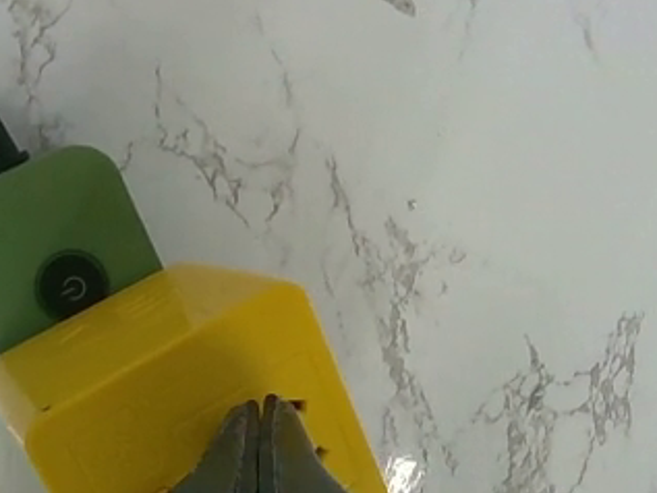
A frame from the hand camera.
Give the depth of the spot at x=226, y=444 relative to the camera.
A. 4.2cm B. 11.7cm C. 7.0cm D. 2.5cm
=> B
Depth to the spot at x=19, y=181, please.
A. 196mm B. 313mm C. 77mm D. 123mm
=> A
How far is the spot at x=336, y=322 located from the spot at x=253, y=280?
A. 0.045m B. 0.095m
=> B
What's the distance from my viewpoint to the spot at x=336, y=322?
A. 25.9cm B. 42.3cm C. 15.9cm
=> A
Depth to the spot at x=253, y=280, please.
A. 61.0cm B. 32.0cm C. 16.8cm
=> C
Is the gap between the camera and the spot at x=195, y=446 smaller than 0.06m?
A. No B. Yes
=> A
